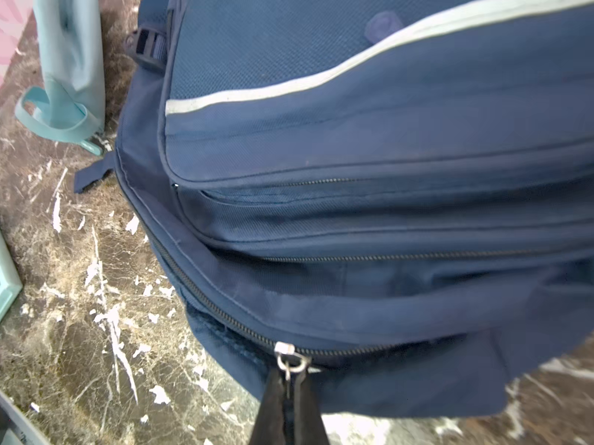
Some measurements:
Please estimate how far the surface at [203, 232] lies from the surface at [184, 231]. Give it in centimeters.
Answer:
1.1 centimeters.
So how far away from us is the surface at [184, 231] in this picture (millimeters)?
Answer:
128 millimeters.
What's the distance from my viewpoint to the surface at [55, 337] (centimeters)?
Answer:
24.6 centimeters.
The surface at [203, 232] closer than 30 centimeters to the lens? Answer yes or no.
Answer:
Yes.
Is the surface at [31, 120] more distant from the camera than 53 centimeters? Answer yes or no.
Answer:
No.
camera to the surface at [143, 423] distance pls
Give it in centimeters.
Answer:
19.5 centimeters.
